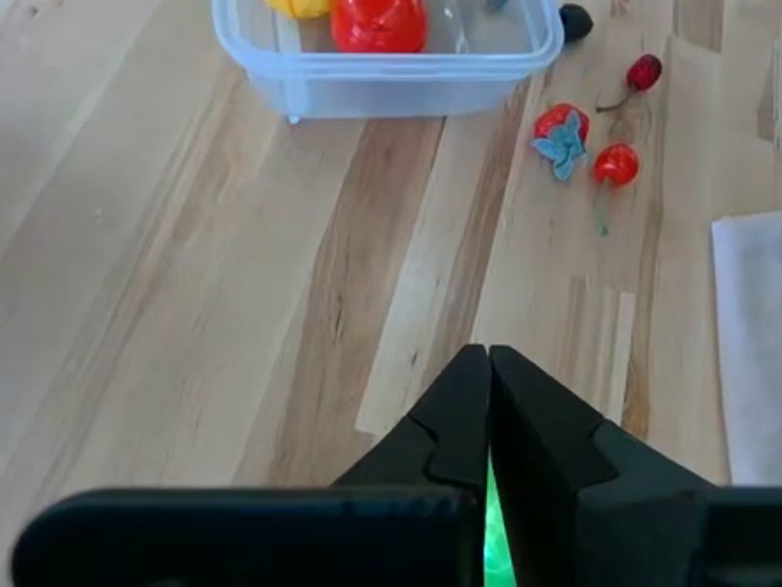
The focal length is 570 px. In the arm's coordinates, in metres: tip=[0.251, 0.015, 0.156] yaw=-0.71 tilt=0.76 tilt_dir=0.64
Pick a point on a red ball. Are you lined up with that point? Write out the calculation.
Red ball: at (380, 4)
Spot straight below the gripper: (393, 453)
Offset right in the picture ≈ -0.021 m
Offset up in the picture ≈ 0.224 m
Picture right, in the arm's axes = (cos(yaw), sin(yaw)) = (cos(-0.71), sin(-0.71)) = (0.758, -0.652)
Picture up, in the arm's axes = (-sin(yaw), cos(yaw)) = (0.652, 0.758)
Move = offset right × picture right + offset up × picture up = -0.021 × (0.758, -0.652) + 0.224 × (0.652, 0.758) = (0.130, 0.183) m
Target = tip + move = (0.251, 0.015) + (0.130, 0.183) = (0.381, 0.198) m
Length of the move = √(0.130² + 0.183²) = 0.224 m
Lined up (within 0.02 m)? 0.224 ≥ 0.02, so no
